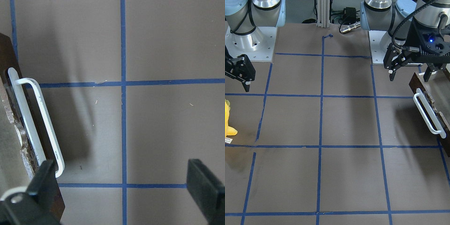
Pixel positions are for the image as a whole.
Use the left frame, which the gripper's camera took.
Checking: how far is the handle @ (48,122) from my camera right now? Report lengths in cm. Roughly 36cm
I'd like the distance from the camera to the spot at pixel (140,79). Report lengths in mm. Roughly 476mm
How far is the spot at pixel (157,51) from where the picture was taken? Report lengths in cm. Roughly 47cm
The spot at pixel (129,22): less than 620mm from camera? Yes
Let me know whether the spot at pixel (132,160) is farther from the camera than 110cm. No
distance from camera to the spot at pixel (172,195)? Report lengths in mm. Roughly 513mm
